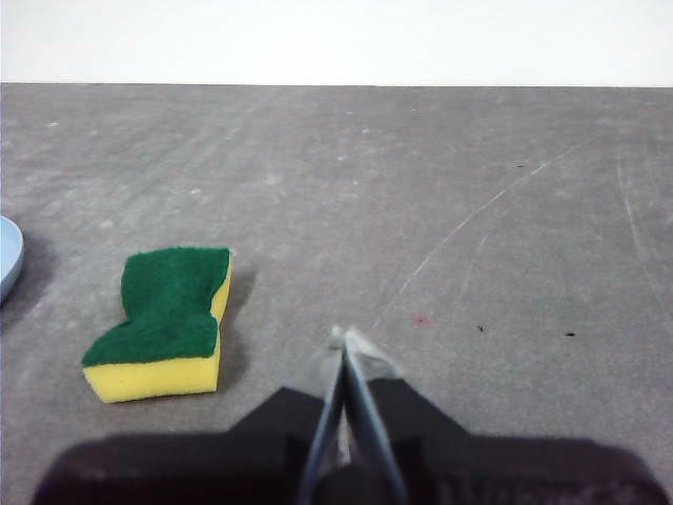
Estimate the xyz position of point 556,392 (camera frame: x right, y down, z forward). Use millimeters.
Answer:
(114, 76, 255)

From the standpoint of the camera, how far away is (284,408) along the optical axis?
0.087m

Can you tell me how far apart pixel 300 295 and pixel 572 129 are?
1.379 ft

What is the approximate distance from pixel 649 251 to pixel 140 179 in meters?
0.466

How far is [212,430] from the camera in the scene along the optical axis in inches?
9.57

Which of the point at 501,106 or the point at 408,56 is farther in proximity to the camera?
the point at 408,56

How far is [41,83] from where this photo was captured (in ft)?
2.727

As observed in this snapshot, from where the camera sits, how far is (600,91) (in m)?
0.684

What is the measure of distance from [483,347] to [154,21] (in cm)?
73.6

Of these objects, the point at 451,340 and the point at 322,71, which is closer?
the point at 451,340

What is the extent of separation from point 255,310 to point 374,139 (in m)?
0.316

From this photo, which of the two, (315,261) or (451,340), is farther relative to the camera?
(315,261)

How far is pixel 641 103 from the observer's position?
0.634 meters

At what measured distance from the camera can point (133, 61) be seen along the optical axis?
2.608ft

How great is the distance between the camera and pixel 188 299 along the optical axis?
0.277 m

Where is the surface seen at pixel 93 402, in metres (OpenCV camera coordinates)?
(-0.137, 0.083, 0.260)

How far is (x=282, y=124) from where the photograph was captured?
618 mm

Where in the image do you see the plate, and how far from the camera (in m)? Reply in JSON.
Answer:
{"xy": [7, 258], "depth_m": 0.347}
